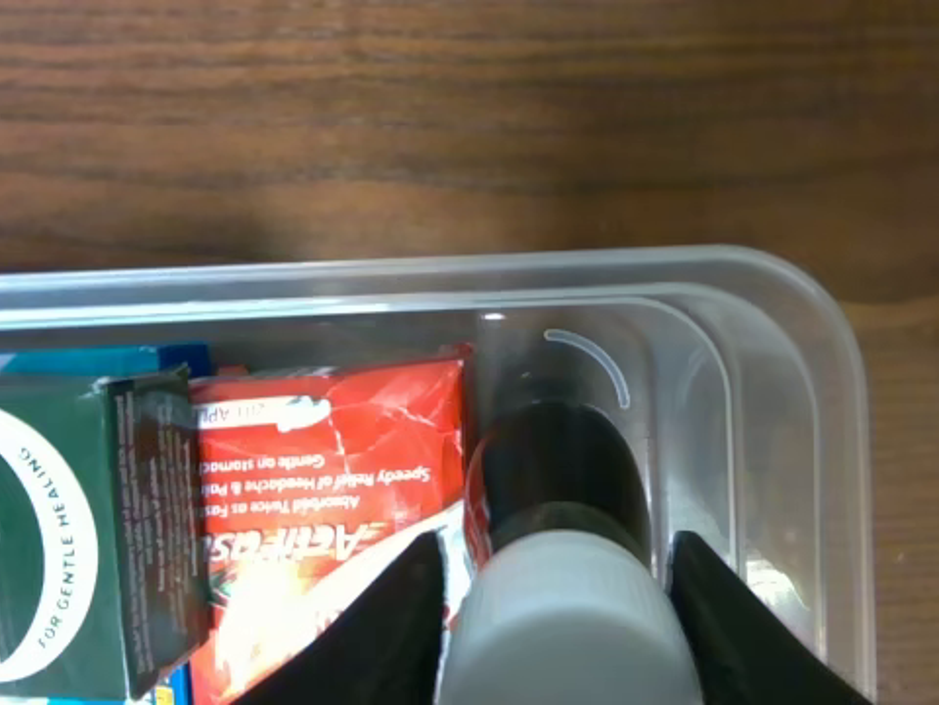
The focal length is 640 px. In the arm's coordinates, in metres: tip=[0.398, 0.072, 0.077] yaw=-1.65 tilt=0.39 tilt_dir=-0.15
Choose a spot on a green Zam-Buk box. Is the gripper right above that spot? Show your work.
Green Zam-Buk box: at (69, 521)
Where the gripper would land: (556, 583)
Offset right in the image ≈ -0.092 m
Offset up in the image ≈ 0.001 m
Image right, in the arm's axes = (cos(yaw), sin(yaw)) = (cos(-1.65), sin(-1.65)) = (-0.079, -0.997)
Image up, in the arm's axes = (-sin(yaw), cos(yaw)) = (0.997, -0.079)
Move = offset right × image right + offset up × image up = -0.092 × (-0.079, -0.997) + 0.001 × (0.997, -0.079) = (0.008, 0.092) m
Goal = tip + move = (0.398, 0.072) + (0.008, 0.092) = (0.406, 0.164) m
Length of the move = √(0.008² + 0.092²) = 0.092 m
Lined up (within 0.02 m)? 0.092 ≥ 0.02, so no
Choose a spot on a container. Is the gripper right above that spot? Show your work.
Container: at (695, 335)
Where the gripper would land: (556, 583)
Offset right in the image ≈ 0.040 m
Offset up in the image ≈ 0.035 m
Image right, in the arm's axes = (cos(yaw), sin(yaw)) = (cos(-1.65), sin(-1.65)) = (-0.079, -0.997)
Image up, in the arm's axes = (-sin(yaw), cos(yaw)) = (0.997, -0.079)
Move = offset right × image right + offset up × image up = 0.040 × (-0.079, -0.997) + 0.035 × (0.997, -0.079) = (0.032, -0.043) m
Goal = tip + move = (0.398, 0.072) + (0.032, -0.043) = (0.430, 0.029) m
Length of the move = √(0.032² + (-0.043)²) = 0.054 m
Lined up (within 0.02 m)? 0.054 ≥ 0.02, so no
